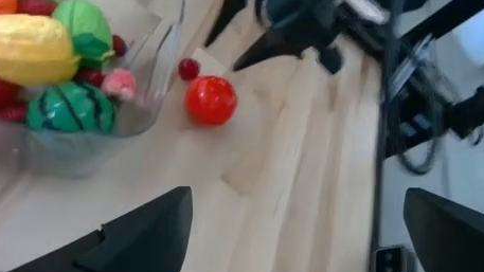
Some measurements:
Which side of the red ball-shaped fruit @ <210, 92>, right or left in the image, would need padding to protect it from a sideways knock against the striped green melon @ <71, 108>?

left

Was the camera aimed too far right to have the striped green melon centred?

yes

